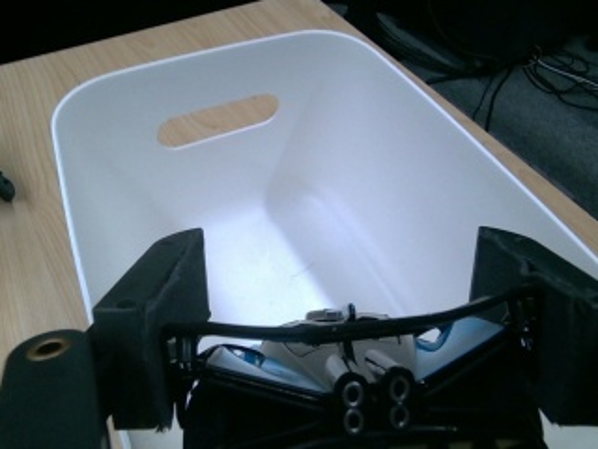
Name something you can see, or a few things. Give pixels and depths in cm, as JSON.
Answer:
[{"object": "slot handle", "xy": [219, 118], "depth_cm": 42.1}]

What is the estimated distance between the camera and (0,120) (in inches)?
15.92

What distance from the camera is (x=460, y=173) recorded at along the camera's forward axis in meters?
0.215

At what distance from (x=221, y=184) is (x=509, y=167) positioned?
0.929 feet

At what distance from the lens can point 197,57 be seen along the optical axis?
0.738 ft

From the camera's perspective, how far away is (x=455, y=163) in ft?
0.713

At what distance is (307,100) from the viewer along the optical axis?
284 mm

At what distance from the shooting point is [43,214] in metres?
0.344

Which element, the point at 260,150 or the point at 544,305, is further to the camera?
the point at 260,150

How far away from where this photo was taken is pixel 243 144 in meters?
0.292

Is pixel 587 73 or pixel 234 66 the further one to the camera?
pixel 587 73

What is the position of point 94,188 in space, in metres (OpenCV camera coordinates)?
(-0.113, -0.020, 0.225)

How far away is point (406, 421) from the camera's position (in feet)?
0.223

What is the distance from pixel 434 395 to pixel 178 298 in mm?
51

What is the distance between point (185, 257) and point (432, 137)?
0.182 meters

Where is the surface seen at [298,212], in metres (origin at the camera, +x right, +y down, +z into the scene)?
(0.000, -0.010, 0.344)

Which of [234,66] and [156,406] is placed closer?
[156,406]
